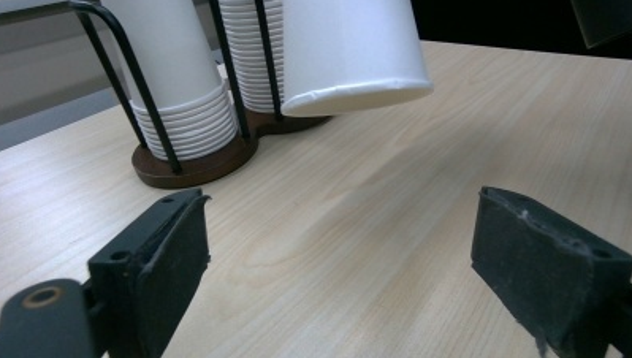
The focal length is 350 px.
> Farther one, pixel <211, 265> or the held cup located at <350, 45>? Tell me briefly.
Probably pixel <211, 265>.
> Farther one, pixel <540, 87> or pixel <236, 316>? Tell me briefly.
Probably pixel <540, 87>.
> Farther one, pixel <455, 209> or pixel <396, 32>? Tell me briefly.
Probably pixel <455, 209>.
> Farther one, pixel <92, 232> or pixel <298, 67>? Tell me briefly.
Probably pixel <92, 232>.
